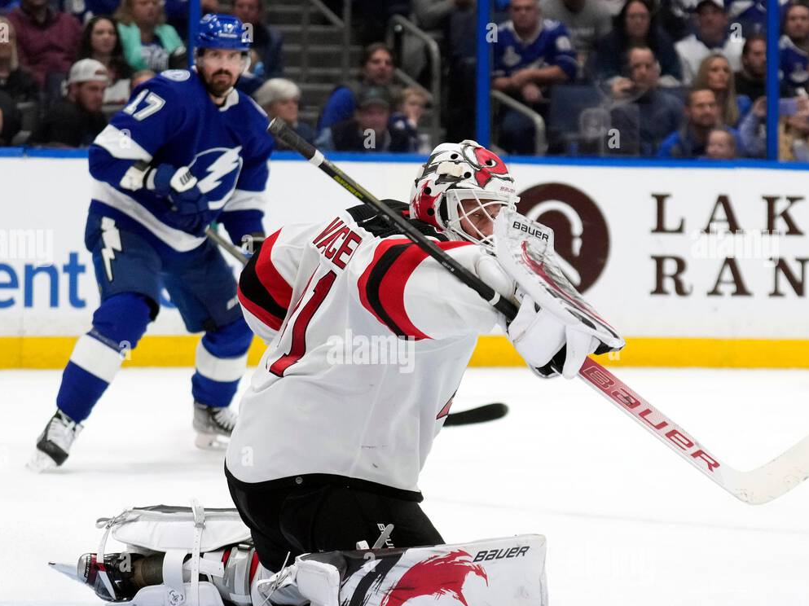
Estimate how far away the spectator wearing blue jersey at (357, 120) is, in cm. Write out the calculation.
Endpoints: (317, 138), (403, 139)
Real size ~ 37.5 cm
Apparent size = sqrt((403 - 317)**2 + (139 - 138)**2) = 86 px
Focal length ~ 1660 px
Depth = focal length * real size / apparent size = 1660 * 37.5 / 86 = 723.8 cm
